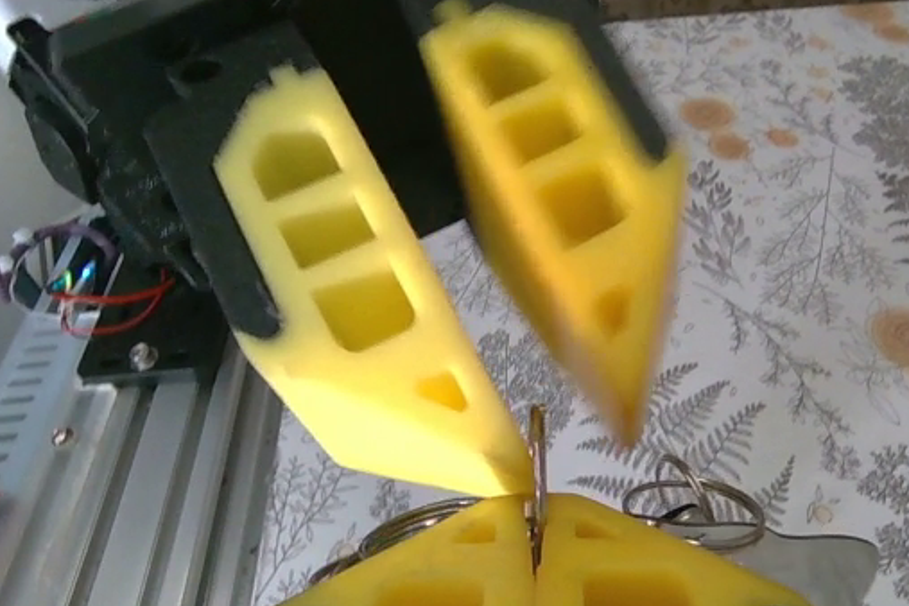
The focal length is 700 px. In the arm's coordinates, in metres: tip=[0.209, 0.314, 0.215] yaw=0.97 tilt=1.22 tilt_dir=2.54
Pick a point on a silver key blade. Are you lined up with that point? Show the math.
Silver key blade: pixel (822, 571)
Spot straight below the gripper: (534, 533)
Gap right in the picture ≈ 0.114 m
Gap up in the picture ≈ 0.067 m, ignoring height (the point only appears below the landing spot because of the viewpoint)
Picture right, in the arm's axes = (cos(yaw), sin(yaw)) = (cos(0.97), sin(0.97)) = (0.565, 0.825)
Picture up, in the arm's axes = (-sin(yaw), cos(yaw)) = (-0.825, 0.565)
Move = gap right · picture right + gap up · picture up = 0.114 · (0.565, 0.825) + 0.067 · (-0.825, 0.565) = (0.009, 0.132) m
Target = tip + move = (0.209, 0.314) + (0.009, 0.132) = (0.218, 0.446) m
Length of the move = √(0.009² + 0.132²) = 0.132 m
Lined up (within 0.02 m)? 0.132 ≥ 0.02, so no
